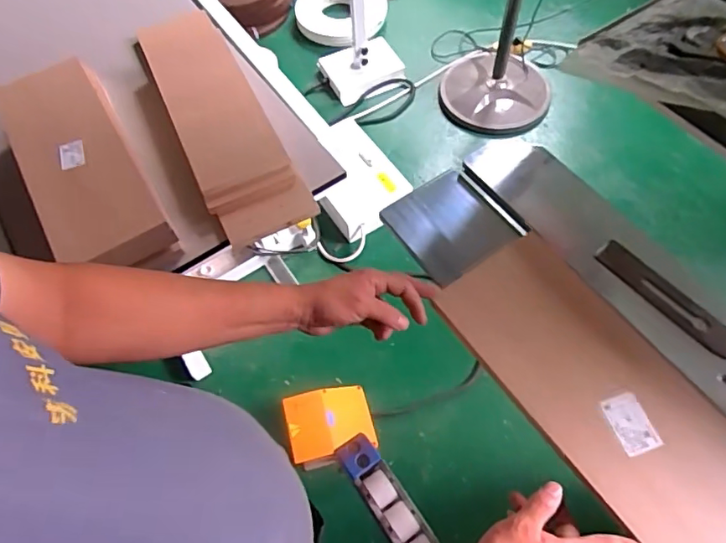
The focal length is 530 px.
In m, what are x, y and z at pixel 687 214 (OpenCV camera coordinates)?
(1.147, -0.203, 1.896)

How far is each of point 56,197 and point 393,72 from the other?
1408 mm

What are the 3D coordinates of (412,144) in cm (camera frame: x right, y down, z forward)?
(18.8, -47.9, 201.4)

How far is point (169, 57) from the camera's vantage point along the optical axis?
46.30 inches

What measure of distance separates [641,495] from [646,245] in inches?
12.31

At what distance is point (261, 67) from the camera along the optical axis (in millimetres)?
1206

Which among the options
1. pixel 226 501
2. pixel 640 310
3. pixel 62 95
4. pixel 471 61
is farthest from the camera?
pixel 471 61

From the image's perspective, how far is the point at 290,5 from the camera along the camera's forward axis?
2161 millimetres

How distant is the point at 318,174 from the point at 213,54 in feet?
1.391

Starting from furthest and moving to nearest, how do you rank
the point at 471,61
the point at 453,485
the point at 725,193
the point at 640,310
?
the point at 471,61 → the point at 725,193 → the point at 453,485 → the point at 640,310

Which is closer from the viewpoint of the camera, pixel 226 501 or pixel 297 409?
pixel 226 501

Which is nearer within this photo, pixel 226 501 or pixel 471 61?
pixel 226 501

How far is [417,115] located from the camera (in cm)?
206.8

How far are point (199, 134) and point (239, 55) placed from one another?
27.1cm

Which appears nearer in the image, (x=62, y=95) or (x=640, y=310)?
(x=640, y=310)

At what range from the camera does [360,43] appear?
2.044 meters

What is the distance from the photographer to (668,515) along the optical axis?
0.529 m

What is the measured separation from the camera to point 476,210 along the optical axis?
74.0cm

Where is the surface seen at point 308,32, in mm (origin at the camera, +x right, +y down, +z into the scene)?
(-223, -970, 2158)

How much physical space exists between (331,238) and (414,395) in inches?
22.37

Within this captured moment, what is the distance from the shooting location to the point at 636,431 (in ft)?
1.857

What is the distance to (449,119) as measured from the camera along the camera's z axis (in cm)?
205.0

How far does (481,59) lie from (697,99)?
1701 mm
